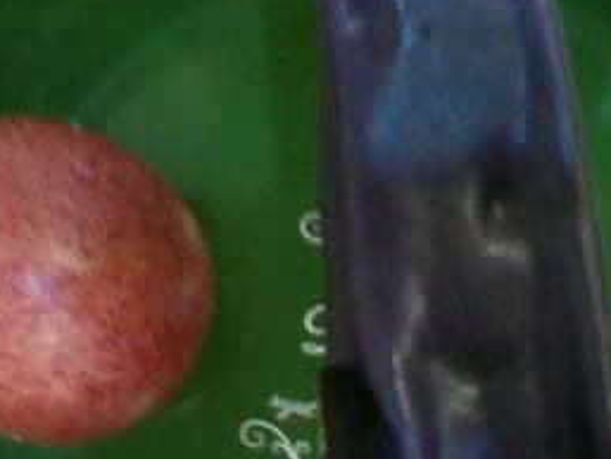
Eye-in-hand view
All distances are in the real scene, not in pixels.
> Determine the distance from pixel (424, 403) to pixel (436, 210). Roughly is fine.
2cm
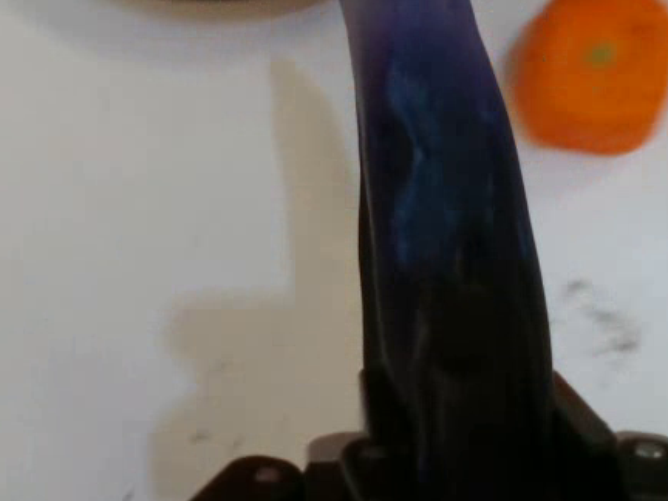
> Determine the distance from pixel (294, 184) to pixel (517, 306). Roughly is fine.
24cm
